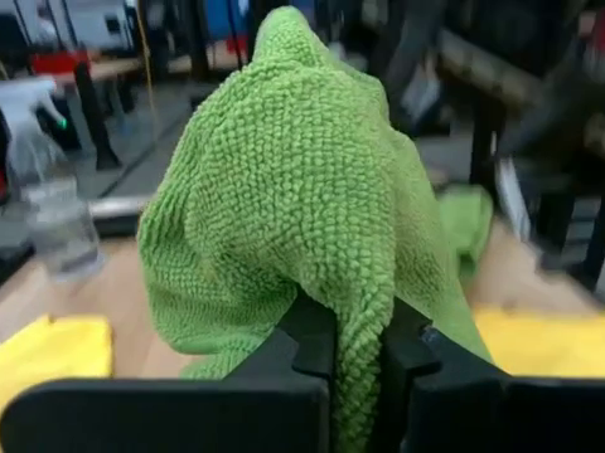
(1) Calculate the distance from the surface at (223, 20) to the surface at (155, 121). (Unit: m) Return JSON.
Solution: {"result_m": 4.553}
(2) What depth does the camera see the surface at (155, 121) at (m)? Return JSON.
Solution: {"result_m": 5.205}
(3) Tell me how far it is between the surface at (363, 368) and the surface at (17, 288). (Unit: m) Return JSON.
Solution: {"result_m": 0.638}
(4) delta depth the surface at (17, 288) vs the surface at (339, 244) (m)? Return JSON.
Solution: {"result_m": 0.475}
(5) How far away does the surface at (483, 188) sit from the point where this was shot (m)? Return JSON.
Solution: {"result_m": 0.662}
